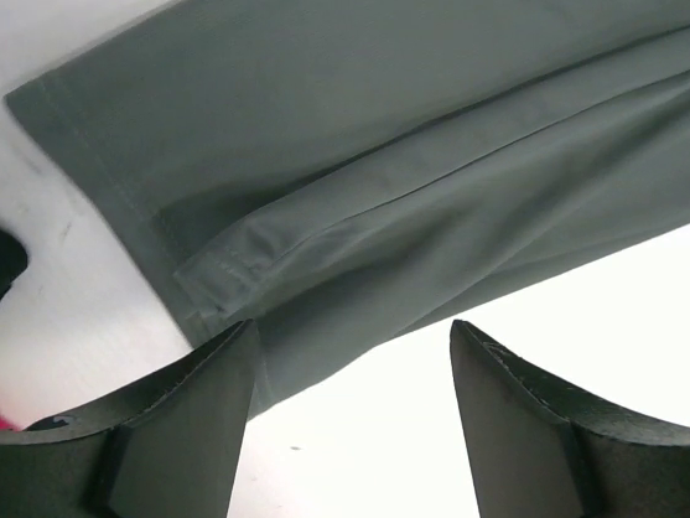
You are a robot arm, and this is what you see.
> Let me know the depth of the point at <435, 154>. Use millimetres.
228 mm
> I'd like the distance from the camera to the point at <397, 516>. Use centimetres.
34.4 cm
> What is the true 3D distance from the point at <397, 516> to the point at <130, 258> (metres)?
0.262 m
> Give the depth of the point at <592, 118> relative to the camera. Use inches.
9.3 in
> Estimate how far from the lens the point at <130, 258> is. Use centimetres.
21.8 cm
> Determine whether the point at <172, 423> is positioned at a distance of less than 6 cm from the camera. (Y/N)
N
